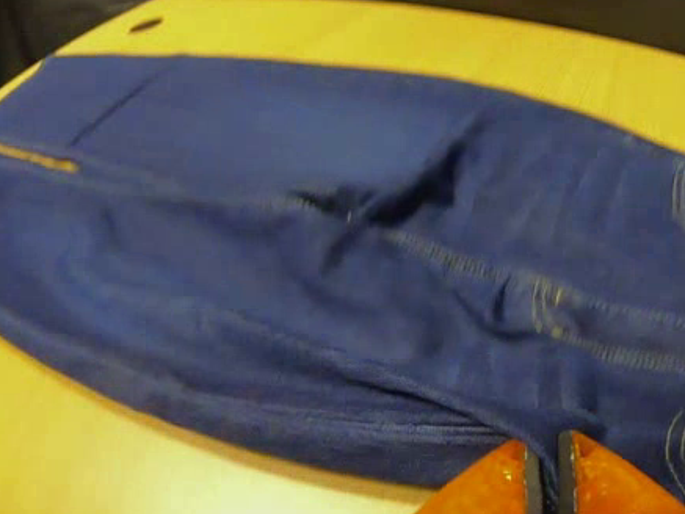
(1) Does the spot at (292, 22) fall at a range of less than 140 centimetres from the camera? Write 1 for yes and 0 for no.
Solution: 1
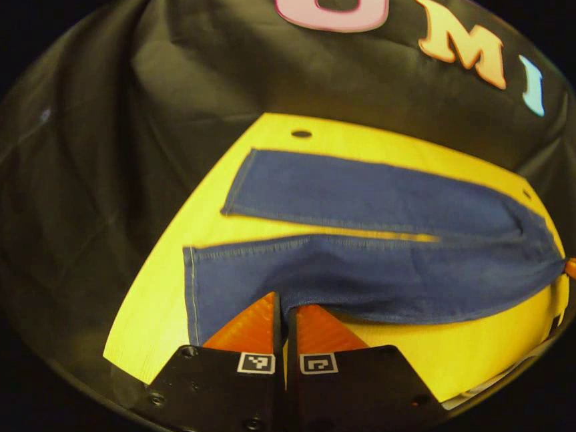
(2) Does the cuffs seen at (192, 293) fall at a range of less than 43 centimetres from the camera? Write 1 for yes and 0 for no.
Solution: 1
